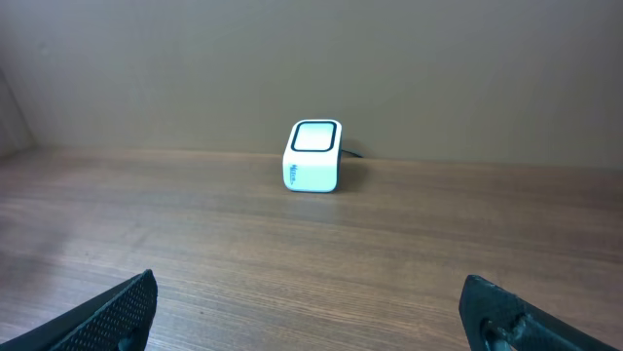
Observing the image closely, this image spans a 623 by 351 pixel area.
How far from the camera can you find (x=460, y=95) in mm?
540

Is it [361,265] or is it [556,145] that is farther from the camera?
[556,145]

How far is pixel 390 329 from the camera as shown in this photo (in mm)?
286

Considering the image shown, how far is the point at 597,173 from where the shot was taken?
0.520 m

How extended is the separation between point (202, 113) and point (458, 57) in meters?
0.517

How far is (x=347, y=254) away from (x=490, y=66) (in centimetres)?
39.0

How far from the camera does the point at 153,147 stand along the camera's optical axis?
30.87 inches

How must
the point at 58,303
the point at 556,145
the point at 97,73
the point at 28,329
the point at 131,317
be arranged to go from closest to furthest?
the point at 131,317, the point at 28,329, the point at 58,303, the point at 556,145, the point at 97,73

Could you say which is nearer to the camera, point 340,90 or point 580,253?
point 580,253

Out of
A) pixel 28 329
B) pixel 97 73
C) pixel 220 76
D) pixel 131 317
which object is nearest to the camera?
pixel 131 317

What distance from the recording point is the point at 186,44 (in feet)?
2.082

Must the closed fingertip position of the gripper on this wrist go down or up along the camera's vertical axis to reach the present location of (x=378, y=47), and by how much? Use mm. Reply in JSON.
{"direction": "up", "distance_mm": 253}

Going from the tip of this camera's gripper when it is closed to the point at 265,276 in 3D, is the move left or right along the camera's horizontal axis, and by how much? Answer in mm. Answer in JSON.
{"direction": "left", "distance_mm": 49}

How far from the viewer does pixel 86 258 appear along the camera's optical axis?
40.9 cm

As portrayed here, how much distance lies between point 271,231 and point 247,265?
0.069m

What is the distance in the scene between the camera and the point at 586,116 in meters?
0.503

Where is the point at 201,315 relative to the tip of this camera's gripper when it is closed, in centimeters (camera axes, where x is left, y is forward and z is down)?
(10.8, 22.0, 10.6)

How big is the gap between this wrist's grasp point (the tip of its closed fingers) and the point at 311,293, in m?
0.253

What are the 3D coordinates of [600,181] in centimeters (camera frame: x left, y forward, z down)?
(-46.0, 49.4, 1.2)

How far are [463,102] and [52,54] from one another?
0.911m

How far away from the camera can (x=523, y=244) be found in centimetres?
37.6

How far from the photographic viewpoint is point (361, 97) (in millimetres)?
589

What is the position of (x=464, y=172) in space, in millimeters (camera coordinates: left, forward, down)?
(-276, 555, -4)

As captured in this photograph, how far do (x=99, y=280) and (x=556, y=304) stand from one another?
489 mm

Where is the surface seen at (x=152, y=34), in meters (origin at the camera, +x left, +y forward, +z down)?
(0.322, 0.646, -0.288)

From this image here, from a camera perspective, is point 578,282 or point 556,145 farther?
point 556,145

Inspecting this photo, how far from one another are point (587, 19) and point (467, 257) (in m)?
0.394
